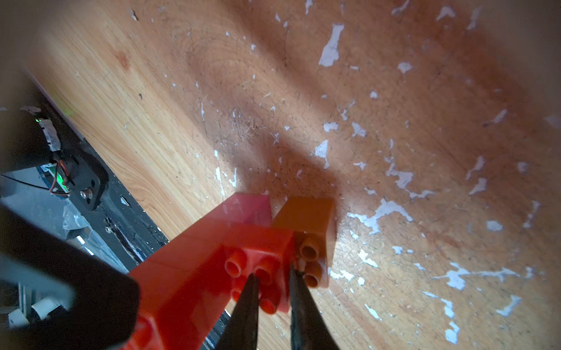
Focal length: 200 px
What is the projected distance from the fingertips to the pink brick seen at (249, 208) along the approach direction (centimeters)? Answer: 4.5 cm along the approach axis.
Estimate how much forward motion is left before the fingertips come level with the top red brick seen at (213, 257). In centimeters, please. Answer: Estimated 0.6 cm.
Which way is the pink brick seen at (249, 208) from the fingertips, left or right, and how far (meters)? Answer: 0.018 m to the left, roughly.
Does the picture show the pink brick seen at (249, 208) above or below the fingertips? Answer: In the picture, the pink brick seen at (249, 208) is above the fingertips.
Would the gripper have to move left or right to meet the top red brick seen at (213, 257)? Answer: Going by the photo, left.
